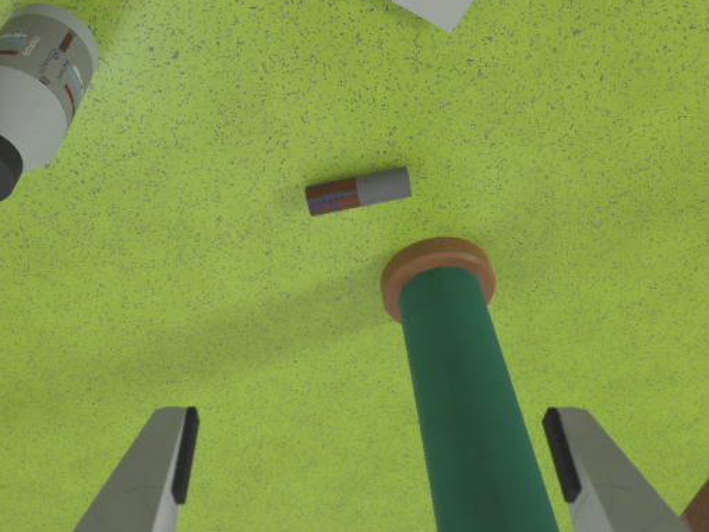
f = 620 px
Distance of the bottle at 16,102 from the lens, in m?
The camera is 0.268 metres from the bottle at 16,102.

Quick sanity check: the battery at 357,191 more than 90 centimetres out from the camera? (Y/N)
N

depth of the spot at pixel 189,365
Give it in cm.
Around 55.1 centimetres.

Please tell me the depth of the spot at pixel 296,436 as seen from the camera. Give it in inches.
I'd estimate 25.5 inches.

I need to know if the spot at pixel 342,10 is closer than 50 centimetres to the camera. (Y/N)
Y

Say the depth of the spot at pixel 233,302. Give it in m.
0.500 metres from the camera.

